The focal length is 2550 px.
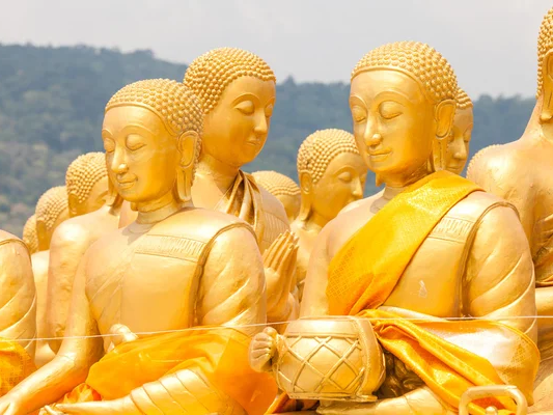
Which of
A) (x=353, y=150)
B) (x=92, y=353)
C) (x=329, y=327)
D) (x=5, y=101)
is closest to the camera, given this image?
(x=329, y=327)

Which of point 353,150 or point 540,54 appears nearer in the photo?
point 540,54

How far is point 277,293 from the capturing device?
12.4m

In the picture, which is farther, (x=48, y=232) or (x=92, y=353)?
(x=48, y=232)

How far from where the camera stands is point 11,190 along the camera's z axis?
30.4 m

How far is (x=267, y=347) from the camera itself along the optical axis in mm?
9610

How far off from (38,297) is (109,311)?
7.20m

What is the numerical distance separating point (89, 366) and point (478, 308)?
6.66 feet

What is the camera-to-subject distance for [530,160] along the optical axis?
11.7 metres

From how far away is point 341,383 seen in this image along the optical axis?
9407 millimetres

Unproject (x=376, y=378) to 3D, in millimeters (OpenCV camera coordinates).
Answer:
(373, 640, 9548)

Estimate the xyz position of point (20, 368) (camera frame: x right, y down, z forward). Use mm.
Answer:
(-1211, 762, 12039)

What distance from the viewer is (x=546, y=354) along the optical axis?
1151 centimetres

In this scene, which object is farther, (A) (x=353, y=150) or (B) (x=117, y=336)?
(A) (x=353, y=150)

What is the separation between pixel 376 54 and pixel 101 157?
7.56m

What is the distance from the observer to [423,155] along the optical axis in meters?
10.6

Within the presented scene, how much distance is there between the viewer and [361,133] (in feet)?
34.6

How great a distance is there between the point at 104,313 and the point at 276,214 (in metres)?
3.05

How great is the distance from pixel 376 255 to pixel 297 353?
0.86 m

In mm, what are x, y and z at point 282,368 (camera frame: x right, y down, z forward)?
(23, 607, 9576)

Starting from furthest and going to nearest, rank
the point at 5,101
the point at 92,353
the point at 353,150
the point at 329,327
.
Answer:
the point at 5,101 → the point at 353,150 → the point at 92,353 → the point at 329,327

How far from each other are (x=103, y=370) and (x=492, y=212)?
6.06 ft

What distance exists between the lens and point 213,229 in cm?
1082
